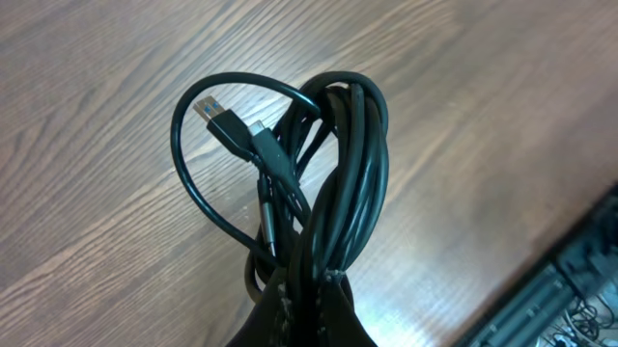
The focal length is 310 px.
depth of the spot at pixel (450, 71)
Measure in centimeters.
40.1 cm.
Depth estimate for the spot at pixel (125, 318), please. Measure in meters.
0.326 m.
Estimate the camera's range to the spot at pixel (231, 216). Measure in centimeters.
34.8 cm.
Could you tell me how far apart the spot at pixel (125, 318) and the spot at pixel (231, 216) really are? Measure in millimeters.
151 mm.
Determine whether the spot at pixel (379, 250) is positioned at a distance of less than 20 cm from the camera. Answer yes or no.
No.
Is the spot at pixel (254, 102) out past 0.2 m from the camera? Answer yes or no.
Yes.
